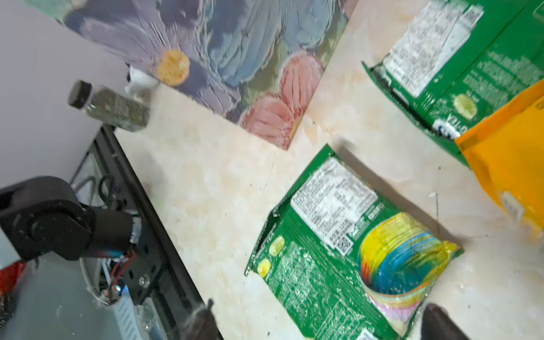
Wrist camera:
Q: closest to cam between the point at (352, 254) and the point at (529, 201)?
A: The point at (529, 201).
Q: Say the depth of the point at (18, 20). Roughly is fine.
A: Approx. 55 centimeters.
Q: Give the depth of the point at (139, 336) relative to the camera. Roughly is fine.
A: Approx. 41 centimeters.
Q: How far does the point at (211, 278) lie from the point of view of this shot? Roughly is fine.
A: Approx. 36 centimeters.
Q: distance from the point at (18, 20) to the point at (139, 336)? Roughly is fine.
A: Approx. 52 centimeters.
